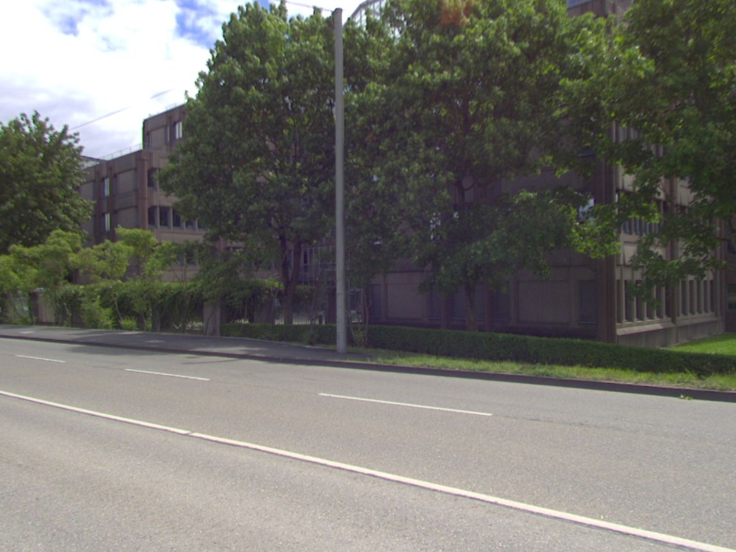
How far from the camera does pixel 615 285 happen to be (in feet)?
82.9

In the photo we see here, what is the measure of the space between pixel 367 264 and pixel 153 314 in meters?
13.9

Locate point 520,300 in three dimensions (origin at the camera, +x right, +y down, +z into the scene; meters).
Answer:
(6.61, 1.02, 28.00)

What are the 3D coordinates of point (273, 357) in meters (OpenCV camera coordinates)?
(-2.43, 2.03, 16.25)

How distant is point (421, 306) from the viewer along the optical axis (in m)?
31.6

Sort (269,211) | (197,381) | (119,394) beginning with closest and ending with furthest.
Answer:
(119,394) < (197,381) < (269,211)

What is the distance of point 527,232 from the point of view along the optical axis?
17508 mm

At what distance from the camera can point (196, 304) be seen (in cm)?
2738

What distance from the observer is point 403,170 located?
16.8 metres

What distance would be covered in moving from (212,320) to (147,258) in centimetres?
392

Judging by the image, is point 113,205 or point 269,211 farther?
point 113,205

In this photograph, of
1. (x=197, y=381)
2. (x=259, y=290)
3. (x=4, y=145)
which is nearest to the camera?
(x=197, y=381)

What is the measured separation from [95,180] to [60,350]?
39.0 metres

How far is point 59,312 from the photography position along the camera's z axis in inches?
1403

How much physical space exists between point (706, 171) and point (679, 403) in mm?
6865

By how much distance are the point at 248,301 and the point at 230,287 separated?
2.31m

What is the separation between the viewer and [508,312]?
1124 inches

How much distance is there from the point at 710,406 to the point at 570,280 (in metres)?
17.9

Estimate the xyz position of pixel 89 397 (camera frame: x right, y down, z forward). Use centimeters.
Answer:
(-441, 188, 997)

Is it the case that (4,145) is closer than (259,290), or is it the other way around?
(259,290)

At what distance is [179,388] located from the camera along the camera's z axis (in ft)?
36.7

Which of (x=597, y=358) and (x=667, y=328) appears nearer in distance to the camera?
(x=597, y=358)

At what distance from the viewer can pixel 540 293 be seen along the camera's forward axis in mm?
27326
